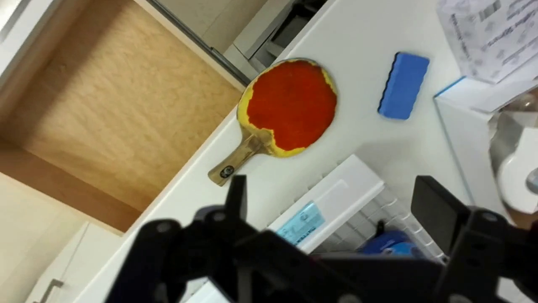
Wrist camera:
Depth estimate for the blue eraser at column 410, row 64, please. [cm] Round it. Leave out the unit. 52
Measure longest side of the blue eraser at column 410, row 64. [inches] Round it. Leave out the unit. 4
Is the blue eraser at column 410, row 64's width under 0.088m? yes
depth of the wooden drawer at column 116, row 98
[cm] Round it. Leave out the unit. 60
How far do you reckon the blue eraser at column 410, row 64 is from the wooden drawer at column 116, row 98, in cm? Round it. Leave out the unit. 54
